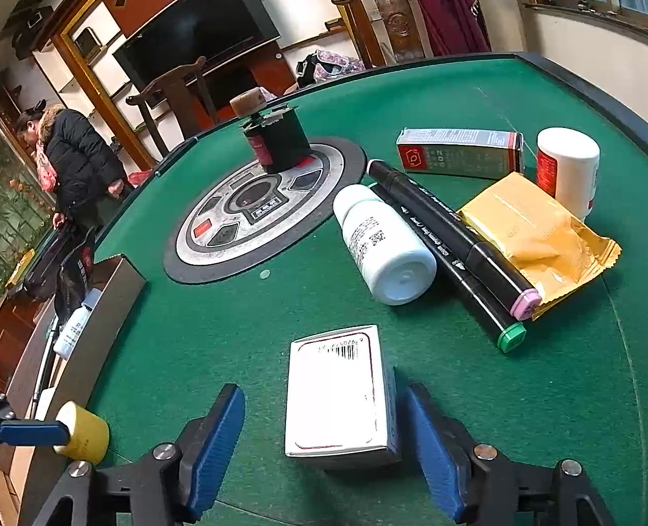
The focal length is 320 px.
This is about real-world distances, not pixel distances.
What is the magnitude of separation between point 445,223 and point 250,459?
148mm

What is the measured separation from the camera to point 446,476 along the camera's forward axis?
2.44 inches

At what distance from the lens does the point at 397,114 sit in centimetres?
34.2

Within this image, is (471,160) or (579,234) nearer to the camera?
(579,234)

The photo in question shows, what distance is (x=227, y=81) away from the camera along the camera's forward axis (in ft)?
6.710

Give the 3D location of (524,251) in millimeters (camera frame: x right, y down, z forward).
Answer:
(90, -8, 121)

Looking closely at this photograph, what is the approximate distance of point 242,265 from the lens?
0.233 m

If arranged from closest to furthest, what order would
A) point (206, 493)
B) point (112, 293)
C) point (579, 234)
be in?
1. point (206, 493)
2. point (579, 234)
3. point (112, 293)

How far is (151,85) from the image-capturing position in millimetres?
867

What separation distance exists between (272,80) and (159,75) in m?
0.926

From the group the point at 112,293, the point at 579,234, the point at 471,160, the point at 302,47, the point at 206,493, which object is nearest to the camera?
the point at 206,493

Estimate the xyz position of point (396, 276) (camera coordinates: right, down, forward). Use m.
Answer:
(0.033, 0.006, 0.140)

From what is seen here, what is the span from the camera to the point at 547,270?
0.116m

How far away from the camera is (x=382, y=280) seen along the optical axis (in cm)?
14.0

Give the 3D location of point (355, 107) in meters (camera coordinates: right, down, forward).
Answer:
(0.044, -0.226, 0.412)

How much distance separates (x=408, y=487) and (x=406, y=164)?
8.53 inches

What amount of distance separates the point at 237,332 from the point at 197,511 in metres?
0.135

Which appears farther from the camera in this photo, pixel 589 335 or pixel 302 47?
pixel 302 47

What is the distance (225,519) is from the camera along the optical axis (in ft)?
0.339

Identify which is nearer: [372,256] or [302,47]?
[372,256]

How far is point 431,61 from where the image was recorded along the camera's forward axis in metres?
0.490

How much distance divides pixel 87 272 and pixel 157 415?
0.639 feet

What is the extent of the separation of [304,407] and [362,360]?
0.026 m
